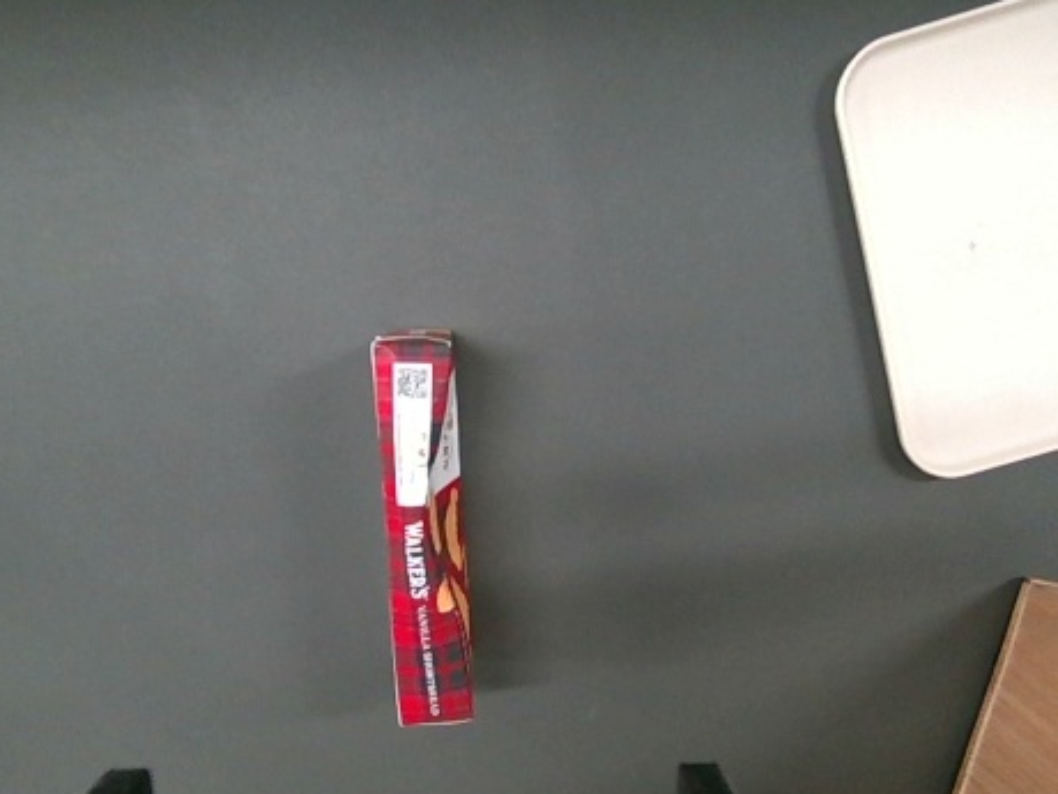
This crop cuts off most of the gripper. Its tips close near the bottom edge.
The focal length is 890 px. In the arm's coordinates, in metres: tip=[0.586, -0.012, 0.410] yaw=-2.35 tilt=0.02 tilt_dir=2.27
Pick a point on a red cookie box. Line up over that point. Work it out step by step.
Red cookie box: at (426, 525)
Where the gripper would land: (450, 472)
Offset right in the image ~ -0.013 m
Offset up in the image ~ -0.024 m
Image right, in the arm's axes = (cos(yaw), sin(yaw)) = (cos(-2.35), sin(-2.35)) = (-0.703, -0.711)
Image up, in the arm's axes = (-sin(yaw), cos(yaw)) = (0.711, -0.703)
Move = offset right * image right + offset up * image up = -0.013 * (-0.703, -0.711) + (-0.024) * (0.711, -0.703) = (-0.008, 0.026) m
Target = tip + move = (0.586, -0.012) + (-0.008, 0.026) = (0.578, 0.014) m
Length of the move = sqrt((-0.008)**2 + 0.026**2) = 0.027 m
Lined up before the move (within 0.02 m)? 0.027 >= 0.02, so no
